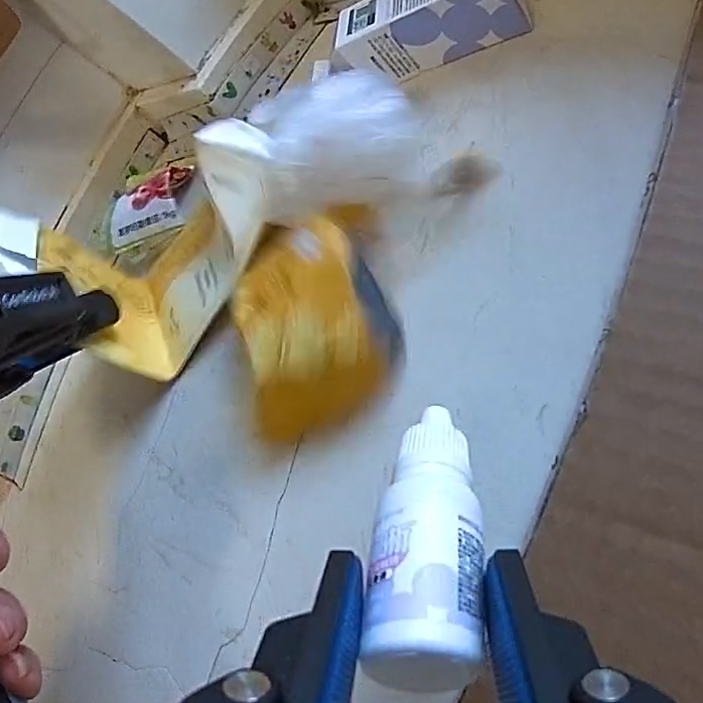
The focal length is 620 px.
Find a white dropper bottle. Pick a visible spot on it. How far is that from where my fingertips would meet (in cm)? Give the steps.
Where the fingertips would meet: at (426, 573), depth ≈ 12.9 cm
White dropper bottle: at (426, 571), depth ≈ 10.6 cm
Forward = object depth - fingertip depth = 10.6 - 12.9 = -2.3 cm
Right of the fingertips ≈ 0.0 cm
Down from the fingertips ≈ -0.7 cm
Distance = sqrt(forward^2 + right^2 + down^2) = sqrt((-2.3)^2 + 0.0^2 + (-0.7)^2) = 2.4 cm
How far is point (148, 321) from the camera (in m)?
0.275
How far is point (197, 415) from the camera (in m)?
0.265
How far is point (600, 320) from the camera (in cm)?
18.2
